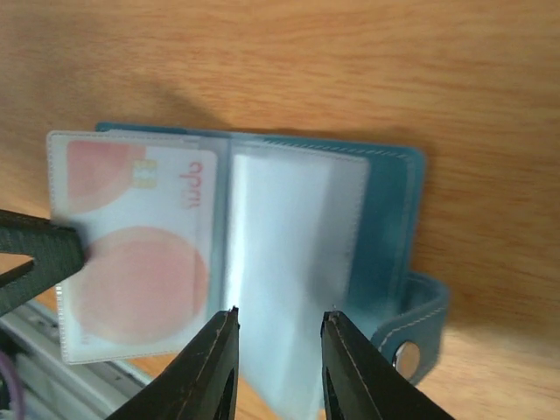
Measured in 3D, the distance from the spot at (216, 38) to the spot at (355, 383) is 13.5 cm.
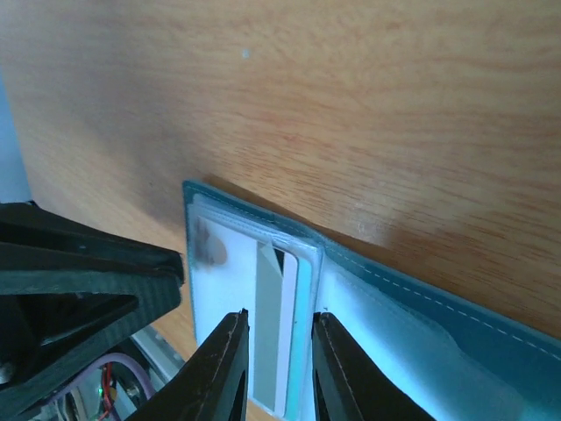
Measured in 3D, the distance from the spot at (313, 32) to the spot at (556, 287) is 9.1 cm.
